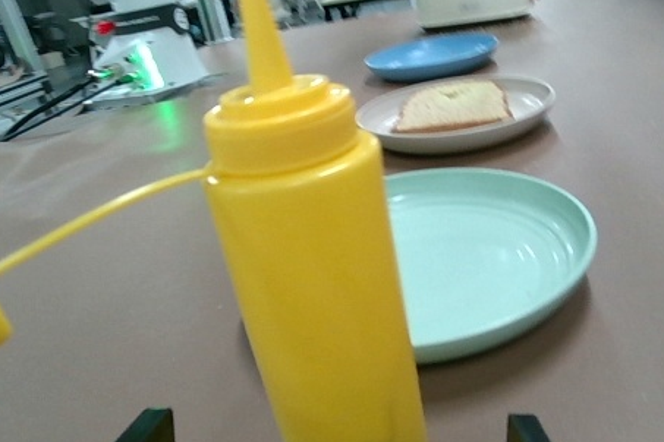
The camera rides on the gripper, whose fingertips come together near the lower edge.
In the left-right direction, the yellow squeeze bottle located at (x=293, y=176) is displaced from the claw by 0.9 centimeters to the left.
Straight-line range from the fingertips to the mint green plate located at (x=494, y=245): 20.3 centimeters.
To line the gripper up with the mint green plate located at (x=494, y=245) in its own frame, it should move 8.0 centimeters to the right and 2.3 centimeters up.
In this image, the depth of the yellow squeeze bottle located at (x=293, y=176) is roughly 12.7 centimeters.
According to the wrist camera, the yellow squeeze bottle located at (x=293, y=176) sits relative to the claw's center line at 7.3 centimeters up.
